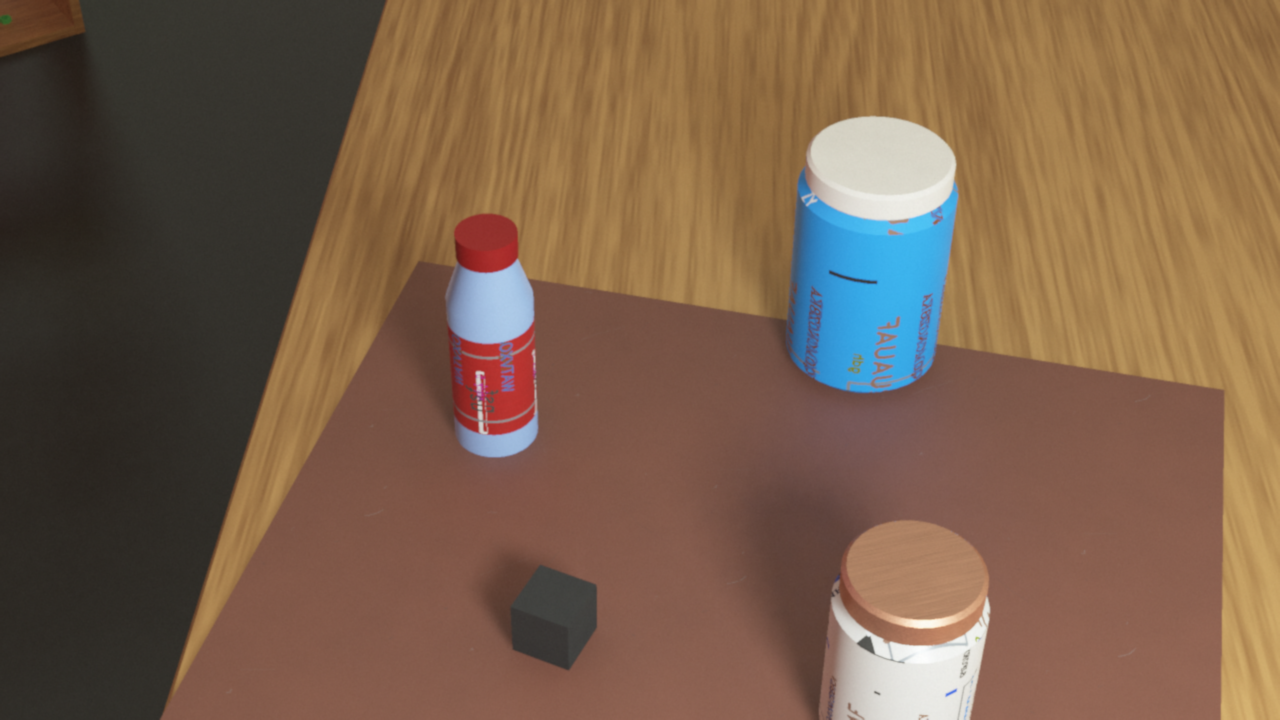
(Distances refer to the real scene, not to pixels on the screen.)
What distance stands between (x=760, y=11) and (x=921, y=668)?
2.170 ft

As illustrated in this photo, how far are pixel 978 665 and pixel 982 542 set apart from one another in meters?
0.14

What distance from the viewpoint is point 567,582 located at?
2.749 ft

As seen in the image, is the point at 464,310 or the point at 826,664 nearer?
the point at 826,664

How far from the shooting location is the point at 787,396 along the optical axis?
98.0 centimetres

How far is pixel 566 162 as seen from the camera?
1148 mm

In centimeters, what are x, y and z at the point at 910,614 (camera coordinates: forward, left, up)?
(73.2, -10.6, -10.0)

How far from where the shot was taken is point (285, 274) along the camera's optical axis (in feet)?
6.73

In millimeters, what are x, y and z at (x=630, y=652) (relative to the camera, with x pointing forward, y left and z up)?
(844, 4, -132)

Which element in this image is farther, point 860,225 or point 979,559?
point 860,225

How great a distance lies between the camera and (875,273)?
0.92 m

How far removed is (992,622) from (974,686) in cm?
8.9

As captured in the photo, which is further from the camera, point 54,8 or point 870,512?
point 54,8

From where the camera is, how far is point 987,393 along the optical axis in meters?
0.98

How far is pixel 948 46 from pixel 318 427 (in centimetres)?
53.8

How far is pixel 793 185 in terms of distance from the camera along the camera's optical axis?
3.710 ft

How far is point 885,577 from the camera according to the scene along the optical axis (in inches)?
29.41
